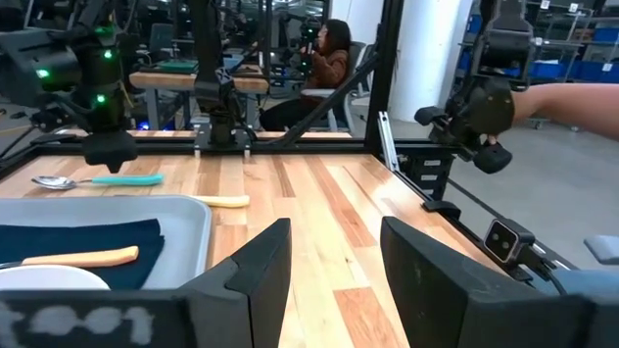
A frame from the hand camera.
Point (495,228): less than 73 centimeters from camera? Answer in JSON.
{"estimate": true}
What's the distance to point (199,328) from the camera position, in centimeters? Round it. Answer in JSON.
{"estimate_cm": 4}
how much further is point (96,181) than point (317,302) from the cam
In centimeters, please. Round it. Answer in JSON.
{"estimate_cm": 20}
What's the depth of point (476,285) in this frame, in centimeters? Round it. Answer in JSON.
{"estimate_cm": 6}
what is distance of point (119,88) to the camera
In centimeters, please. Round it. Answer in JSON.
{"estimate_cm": 43}
